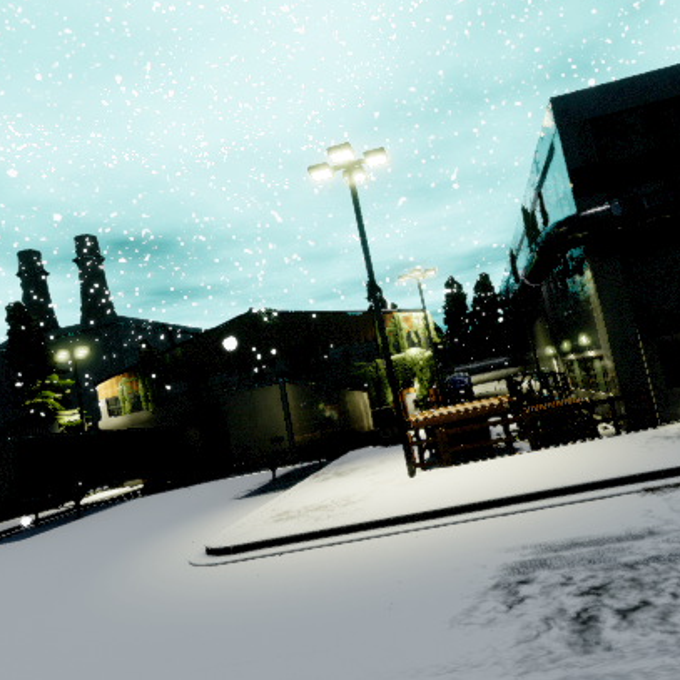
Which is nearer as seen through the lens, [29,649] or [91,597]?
[29,649]

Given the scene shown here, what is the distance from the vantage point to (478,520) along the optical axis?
1040 centimetres

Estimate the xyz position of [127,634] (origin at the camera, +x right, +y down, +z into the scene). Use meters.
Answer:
(-3.25, 4.66, 8.82)

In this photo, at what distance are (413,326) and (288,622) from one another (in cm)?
2848

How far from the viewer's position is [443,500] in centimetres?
1169

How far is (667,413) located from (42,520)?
28.8 m

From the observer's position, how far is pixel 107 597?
11.3 meters

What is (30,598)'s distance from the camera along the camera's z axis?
1278 centimetres

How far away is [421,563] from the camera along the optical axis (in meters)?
8.66

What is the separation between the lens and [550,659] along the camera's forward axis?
16.3 ft

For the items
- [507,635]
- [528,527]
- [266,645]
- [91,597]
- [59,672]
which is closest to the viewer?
[507,635]

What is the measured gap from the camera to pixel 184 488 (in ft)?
105

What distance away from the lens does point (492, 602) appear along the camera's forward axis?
6.56 meters

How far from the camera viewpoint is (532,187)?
23.4 meters

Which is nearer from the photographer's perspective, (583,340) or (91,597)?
(91,597)

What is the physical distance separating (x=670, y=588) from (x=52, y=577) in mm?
14573

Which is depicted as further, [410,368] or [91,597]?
[410,368]

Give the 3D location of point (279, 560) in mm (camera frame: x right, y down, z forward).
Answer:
(-1131, 4499, 10986)

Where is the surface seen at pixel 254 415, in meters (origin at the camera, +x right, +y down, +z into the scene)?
(-3.12, 2.97, 21.29)

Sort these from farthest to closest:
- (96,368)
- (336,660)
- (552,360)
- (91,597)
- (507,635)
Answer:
(96,368)
(552,360)
(91,597)
(336,660)
(507,635)

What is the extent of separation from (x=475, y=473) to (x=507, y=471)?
1.00m

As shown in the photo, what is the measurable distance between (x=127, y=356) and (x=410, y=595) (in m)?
56.0

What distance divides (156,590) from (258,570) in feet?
6.83
